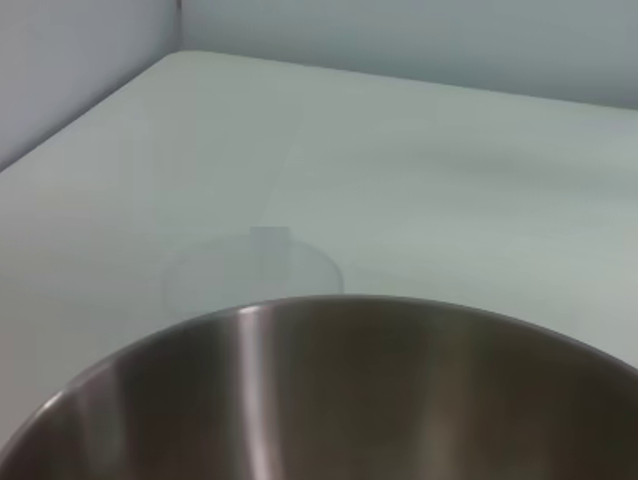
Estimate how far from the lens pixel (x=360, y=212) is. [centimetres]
It's 61.3 centimetres away.
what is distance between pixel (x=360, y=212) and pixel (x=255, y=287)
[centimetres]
About 10.6 centimetres, straight-line.
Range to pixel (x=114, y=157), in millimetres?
It's about 669 millimetres away.
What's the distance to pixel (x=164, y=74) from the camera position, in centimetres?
80.7 centimetres or so.
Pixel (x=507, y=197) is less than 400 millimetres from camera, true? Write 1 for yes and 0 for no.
0
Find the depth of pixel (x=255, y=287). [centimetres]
Approximately 53.6 centimetres.
